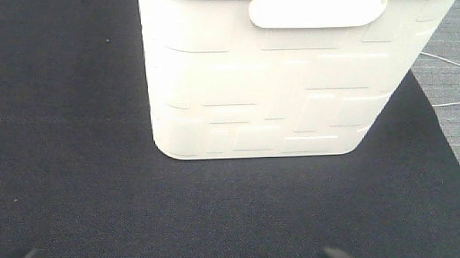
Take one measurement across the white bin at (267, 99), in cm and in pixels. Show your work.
Physical size ≈ 19.5 cm
Opposite edges: (145, 62), (413, 62)
Size in the image = 413 − 145 = 268 px
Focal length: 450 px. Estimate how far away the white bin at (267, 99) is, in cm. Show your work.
Distance from the camera = focal length × physical size / size in the image = 450 × 19.5 / 268 = 32.7 cm
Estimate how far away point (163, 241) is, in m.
0.361
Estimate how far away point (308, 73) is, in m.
0.328
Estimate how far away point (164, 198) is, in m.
0.386
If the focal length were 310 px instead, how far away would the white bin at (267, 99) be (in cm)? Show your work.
Distance from the camera = focal length × physical size / size in the image = 310 × 19.5 / 268 = 22.6 cm
